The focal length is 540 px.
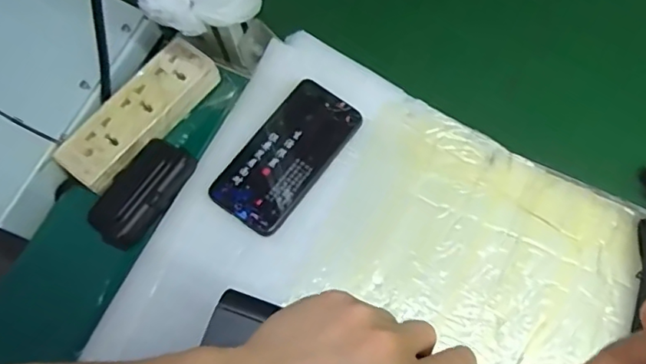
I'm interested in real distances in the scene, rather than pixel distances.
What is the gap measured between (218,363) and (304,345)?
4.4cm

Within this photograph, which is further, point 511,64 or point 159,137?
point 511,64

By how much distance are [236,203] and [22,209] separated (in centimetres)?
19.5

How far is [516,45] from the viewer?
2.426 ft

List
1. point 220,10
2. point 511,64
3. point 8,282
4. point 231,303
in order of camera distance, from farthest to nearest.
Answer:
point 511,64
point 8,282
point 220,10
point 231,303

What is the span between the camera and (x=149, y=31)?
608 millimetres

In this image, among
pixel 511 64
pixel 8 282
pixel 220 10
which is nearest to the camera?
pixel 220 10

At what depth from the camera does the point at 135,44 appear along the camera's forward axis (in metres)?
0.599

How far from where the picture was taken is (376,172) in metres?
0.534

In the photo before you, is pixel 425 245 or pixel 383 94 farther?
pixel 383 94

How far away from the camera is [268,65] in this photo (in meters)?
0.580

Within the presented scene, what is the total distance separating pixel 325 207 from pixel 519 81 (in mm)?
384

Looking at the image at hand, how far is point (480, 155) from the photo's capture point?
533 millimetres

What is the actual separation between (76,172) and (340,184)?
246mm

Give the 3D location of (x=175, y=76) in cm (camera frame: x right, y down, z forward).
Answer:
(-14.1, -10.0, 56.8)

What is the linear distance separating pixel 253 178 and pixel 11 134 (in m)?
0.342

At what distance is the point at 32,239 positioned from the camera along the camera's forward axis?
1.789ft

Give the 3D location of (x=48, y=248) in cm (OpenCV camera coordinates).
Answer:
(-25.5, 6.6, 54.2)

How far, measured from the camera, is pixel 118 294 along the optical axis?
0.512 m

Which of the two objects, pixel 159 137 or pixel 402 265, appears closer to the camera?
pixel 402 265

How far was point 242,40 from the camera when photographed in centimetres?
56.9

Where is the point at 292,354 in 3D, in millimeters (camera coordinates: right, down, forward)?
(-14, 81, 249)

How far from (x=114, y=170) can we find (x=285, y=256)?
18.0 centimetres
